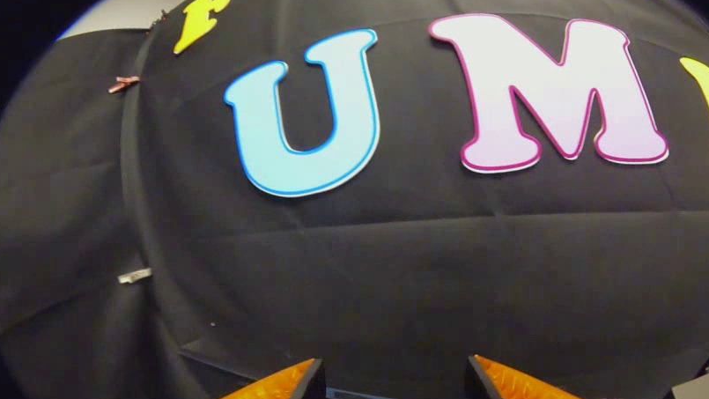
Seen from the camera, pixel x=492, y=100 lies at a depth of 34.9cm.
Judging by eye, pixel x=565, y=313 is 32.1cm from the camera.
The estimated distance from pixel x=261, y=110 to pixel x=254, y=326 is 52.5cm.
Taking depth into account, pixel x=245, y=113 and pixel x=327, y=253 are 34.4cm apart.
Of pixel x=254, y=326 and pixel x=327, y=253, the shallower in depth is pixel x=327, y=253.
As for pixel x=245, y=113 and pixel x=475, y=194, the farther away is pixel x=245, y=113.
The distance between the lens and pixel x=261, y=110 is 49.6cm.
